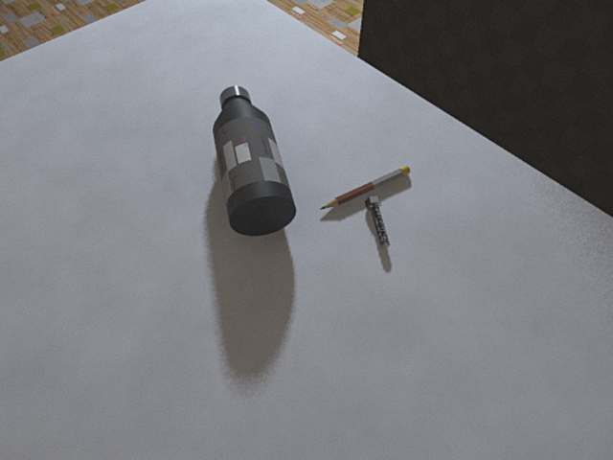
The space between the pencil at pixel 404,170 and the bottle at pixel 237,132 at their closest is 3 centimetres.
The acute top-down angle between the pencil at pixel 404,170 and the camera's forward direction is 63 deg.
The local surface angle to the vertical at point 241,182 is 68 deg.
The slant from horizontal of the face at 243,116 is 7 deg.
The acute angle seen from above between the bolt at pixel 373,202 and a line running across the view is 82 deg.
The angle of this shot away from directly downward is 31 deg.
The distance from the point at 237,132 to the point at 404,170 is 15 centimetres.
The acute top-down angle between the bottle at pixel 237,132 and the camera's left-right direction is 75 deg.
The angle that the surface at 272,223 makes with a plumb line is 0 deg.
